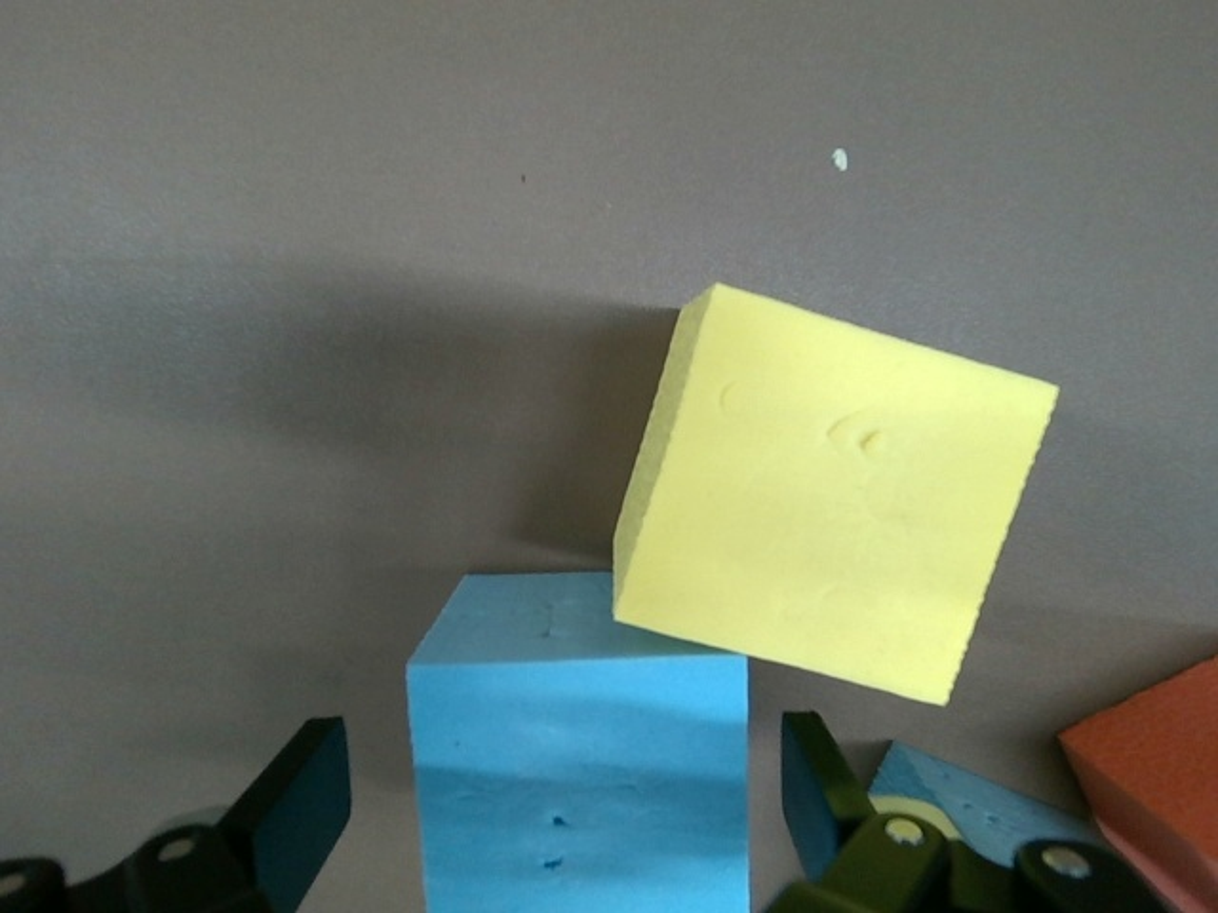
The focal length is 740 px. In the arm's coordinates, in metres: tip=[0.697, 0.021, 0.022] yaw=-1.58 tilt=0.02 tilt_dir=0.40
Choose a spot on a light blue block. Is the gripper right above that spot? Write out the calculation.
Light blue block: pixel (571, 761)
Where the gripper would land: (565, 727)
Error right in the picture ≈ 0.003 m
Error up in the picture ≈ 0.009 m, after correcting for the viewing angle (in raw pixels, the point is below the landing spot)
Picture right, in the arm's axes = (cos(yaw), sin(yaw)) = (cos(-1.58), sin(-1.58)) = (-0.009, -1.000)
Picture up, in the arm's axes = (-sin(yaw), cos(yaw)) = (1.000, -0.009)
Move = error right · picture right + error up · picture up = 0.003 · (-0.009, -1.000) + 0.009 · (1.000, -0.009) = (0.009, -0.003) m
New position = tip + move = (0.697, 0.021) + (0.009, -0.003) = (0.706, 0.018) m
Distance to move = √(0.009² + (-0.003)²) = 0.009 m
Lined up (within 0.02 m)? 0.009 < 0.02, so yes
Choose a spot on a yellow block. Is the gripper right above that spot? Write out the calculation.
Yellow block: pixel (838, 493)
Where the gripper would land: (565, 727)
Error right in the picture ≈ 0.048 m
Error up in the picture ≈ 0.057 m
Picture right, in the arm's axes = (cos(yaw), sin(yaw)) = (cos(-1.58), sin(-1.58)) = (-0.009, -1.000)
Picture up, in the arm's axes = (-sin(yaw), cos(yaw)) = (1.000, -0.009)
Move = error right · picture right + error up · picture up = 0.048 · (-0.009, -1.000) + 0.057 · (1.000, -0.009) = (0.057, -0.049) m
New position = tip + move = (0.697, 0.021) + (0.057, -0.049) = (0.754, -0.028) m
Distance to move = √(0.057² + (-0.049)²) = 0.075 m
Lined up (within 0.02 m)? 0.075 ≥ 0.02, so no
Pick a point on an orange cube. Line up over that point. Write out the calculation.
Orange cube: pixel (1150, 780)
Where the gripper would land: (565, 727)
Error right in the picture ≈ 0.132 m
Error up in the picture ≈ -0.015 m
Picture right, in the arm's axes = (cos(yaw), sin(yaw)) = (cos(-1.58), sin(-1.58)) = (-0.009, -1.000)
Picture up, in the arm's axes = (-sin(yaw), cos(yaw)) = (1.000, -0.009)
Move = error right · picture right + error up · picture up = 0.132 · (-0.009, -1.000) + (-0.015) · (1.000, -0.009) = (-0.016, -0.132) m
New position = tip + move = (0.697, 0.021) + (-0.016, -0.132) = (0.681, -0.111) m
Distance to move = √((-0.016)² + (-0.132)²) = 0.133 m
Lined up before the move (within 0.02 m)? 0.133 ≥ 0.02, so no
